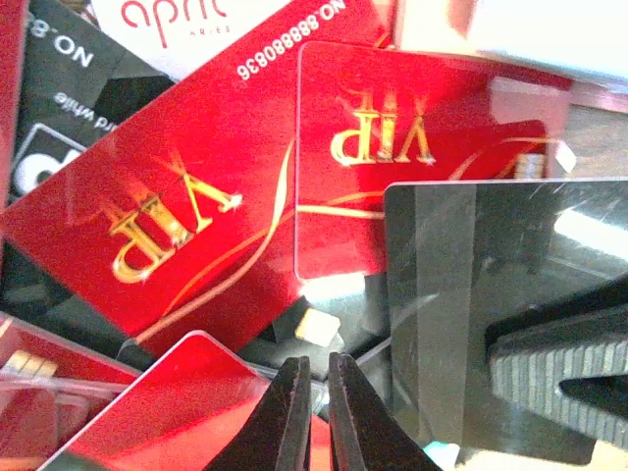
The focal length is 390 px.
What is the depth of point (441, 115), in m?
0.100
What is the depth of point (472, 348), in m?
0.106
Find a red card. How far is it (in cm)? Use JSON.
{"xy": [171, 213], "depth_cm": 8.3}
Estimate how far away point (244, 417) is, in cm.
9.6
